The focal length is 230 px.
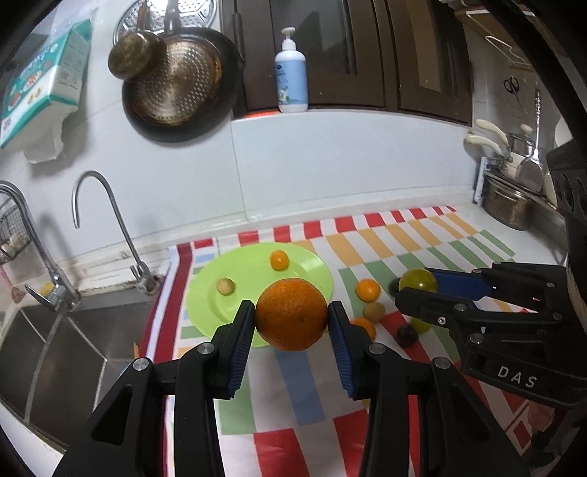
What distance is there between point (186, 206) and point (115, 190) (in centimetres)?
16.8

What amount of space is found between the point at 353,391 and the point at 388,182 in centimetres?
51.0

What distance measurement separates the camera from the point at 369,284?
0.960 feet

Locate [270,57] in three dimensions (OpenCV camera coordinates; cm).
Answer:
(-4.2, -39.7, 33.8)

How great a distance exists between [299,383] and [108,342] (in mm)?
335

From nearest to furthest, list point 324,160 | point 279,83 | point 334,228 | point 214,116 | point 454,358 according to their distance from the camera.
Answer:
point 454,358 → point 214,116 → point 279,83 → point 324,160 → point 334,228

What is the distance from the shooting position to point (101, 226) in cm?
37.7

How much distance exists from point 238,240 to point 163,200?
0.18 metres

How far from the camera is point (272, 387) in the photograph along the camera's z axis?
0.687 feet

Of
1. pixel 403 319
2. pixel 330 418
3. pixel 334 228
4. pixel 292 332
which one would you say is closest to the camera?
pixel 292 332

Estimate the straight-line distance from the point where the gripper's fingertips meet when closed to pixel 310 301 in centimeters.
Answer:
2.2

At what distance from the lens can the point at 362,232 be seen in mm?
458

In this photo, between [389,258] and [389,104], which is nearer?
[389,258]

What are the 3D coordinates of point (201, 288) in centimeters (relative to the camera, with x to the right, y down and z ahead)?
(-14.1, 6.1, 33.2)

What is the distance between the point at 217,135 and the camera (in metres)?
0.35

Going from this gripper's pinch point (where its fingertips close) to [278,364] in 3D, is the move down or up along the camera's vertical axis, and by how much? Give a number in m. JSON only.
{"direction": "down", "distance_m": 0.097}

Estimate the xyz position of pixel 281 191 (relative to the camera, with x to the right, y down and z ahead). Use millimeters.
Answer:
(-18, -117, 444)

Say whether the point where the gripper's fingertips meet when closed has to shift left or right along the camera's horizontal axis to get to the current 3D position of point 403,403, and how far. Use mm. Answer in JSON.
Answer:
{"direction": "right", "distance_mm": 34}

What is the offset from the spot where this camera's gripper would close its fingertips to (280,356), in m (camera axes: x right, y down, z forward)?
(-0.012, 0.091, 0.112)

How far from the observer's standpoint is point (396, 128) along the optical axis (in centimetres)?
41.1

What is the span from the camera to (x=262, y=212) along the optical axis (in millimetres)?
459

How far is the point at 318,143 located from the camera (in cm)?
40.5

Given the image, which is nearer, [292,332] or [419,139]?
[292,332]

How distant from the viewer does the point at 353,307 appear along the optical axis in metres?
0.30

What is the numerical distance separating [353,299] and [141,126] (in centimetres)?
45.0

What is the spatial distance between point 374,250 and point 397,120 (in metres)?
0.30
